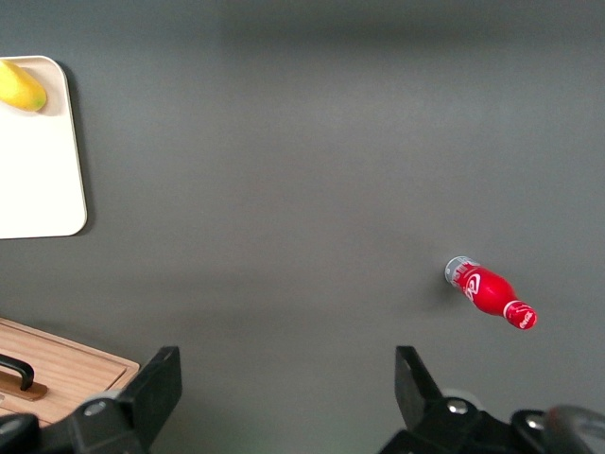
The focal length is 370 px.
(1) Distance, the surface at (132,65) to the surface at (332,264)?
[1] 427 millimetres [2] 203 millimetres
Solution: 1
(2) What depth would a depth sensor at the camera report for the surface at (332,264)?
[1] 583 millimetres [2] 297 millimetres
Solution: 1
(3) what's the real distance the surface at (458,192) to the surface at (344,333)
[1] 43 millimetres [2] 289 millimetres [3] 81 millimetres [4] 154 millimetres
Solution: 2
